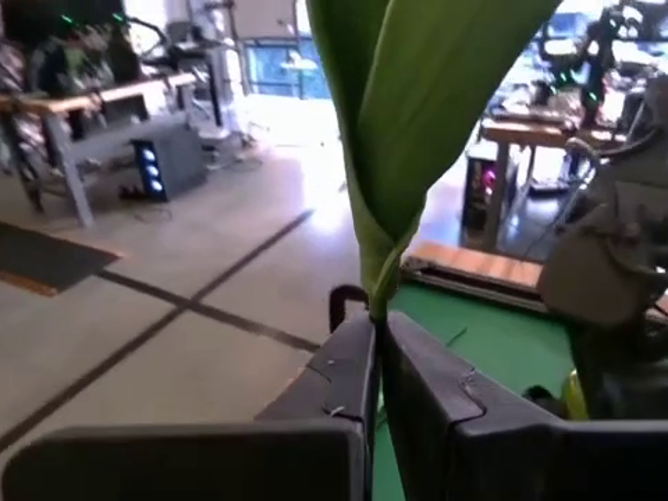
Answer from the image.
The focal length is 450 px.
Input: Please report the distance between the lens and the surface at (219, 248).
[A] 5 feet
[B] 9 feet
Output: [B] 9 feet
Input: depth of the surface at (57, 128)
[A] 16 feet
[B] 27 feet
[C] 10 feet
Output: [C] 10 feet
Input: Q: distance between the surface at (57, 128) and the surface at (73, 178)?
Output: 1 foot
Input: How far is the surface at (27, 274) from me, looking through this camera?
[A] 9 feet
[B] 20 feet
[C] 13 feet
Output: [A] 9 feet
Input: Does the surface at (235, 75) lie farther from the camera than the surface at (85, 203)?
[A] No
[B] Yes
Output: [B] Yes
